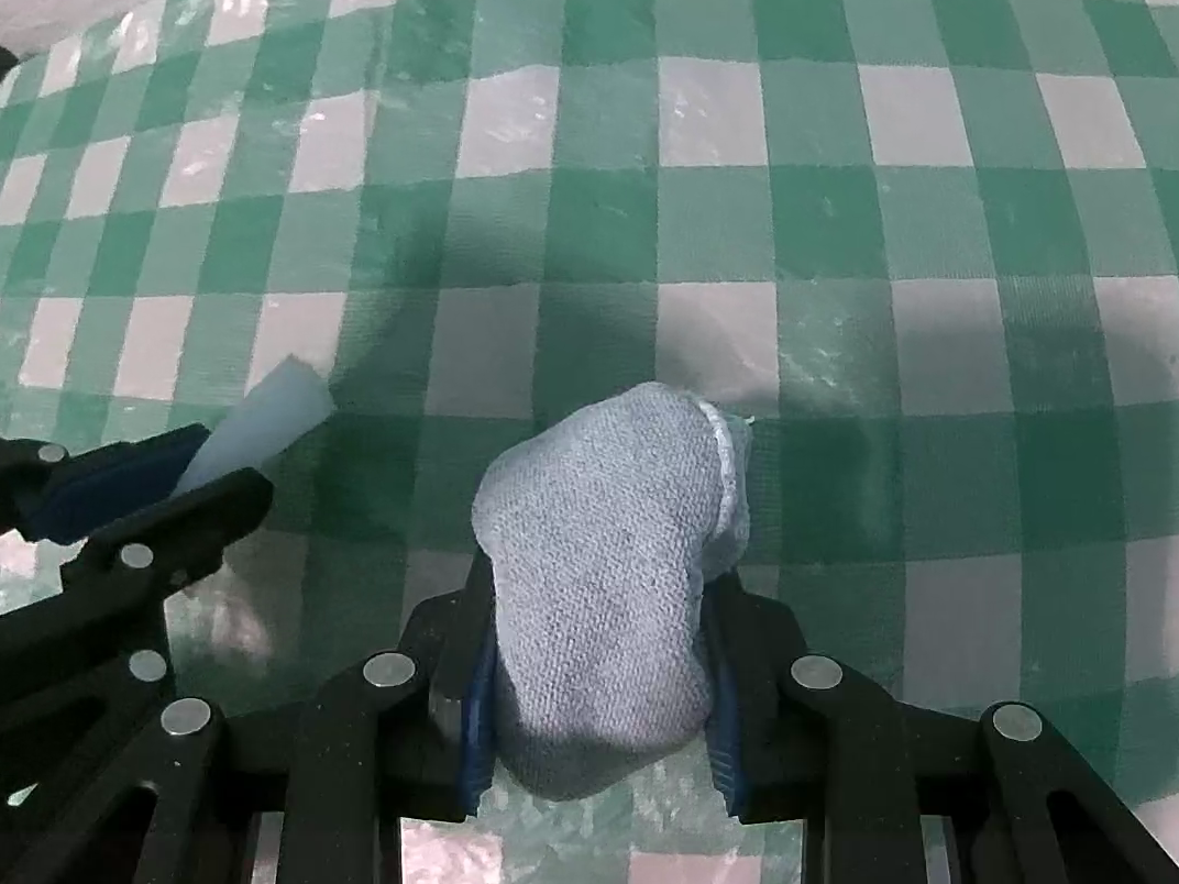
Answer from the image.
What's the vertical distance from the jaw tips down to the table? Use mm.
31 mm
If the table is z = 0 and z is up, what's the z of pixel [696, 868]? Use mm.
17 mm
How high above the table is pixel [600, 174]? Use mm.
0 mm
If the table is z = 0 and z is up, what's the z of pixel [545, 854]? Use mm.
16 mm
